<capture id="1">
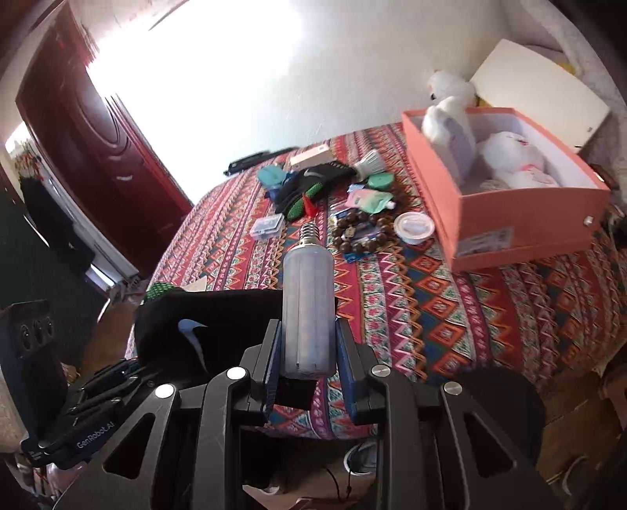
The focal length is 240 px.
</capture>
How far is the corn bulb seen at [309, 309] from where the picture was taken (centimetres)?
10.9cm.

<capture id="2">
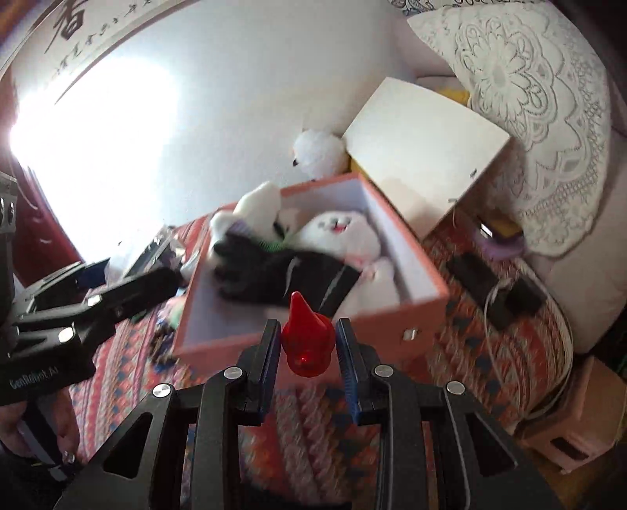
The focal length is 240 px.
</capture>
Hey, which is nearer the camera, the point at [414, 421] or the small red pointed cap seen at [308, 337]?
Should be the point at [414, 421].

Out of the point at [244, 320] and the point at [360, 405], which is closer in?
Going with the point at [360, 405].

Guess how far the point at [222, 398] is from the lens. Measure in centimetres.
The camera is 6.2cm from the point at [222, 398].

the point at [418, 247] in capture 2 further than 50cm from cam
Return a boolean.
false

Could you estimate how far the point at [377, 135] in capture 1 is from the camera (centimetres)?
Approximately 67.3cm.

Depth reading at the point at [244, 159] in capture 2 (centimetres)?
The point at [244, 159] in capture 2 sits about 79.3cm away.

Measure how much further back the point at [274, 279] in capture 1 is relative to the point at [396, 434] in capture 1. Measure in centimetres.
Close to 38.0cm.

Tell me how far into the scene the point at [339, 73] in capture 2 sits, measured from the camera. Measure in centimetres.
Approximately 63.7cm.

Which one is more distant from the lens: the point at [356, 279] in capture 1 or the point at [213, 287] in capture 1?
That would be the point at [213, 287] in capture 1.

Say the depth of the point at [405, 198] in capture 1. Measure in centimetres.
I'd say 43.5cm.

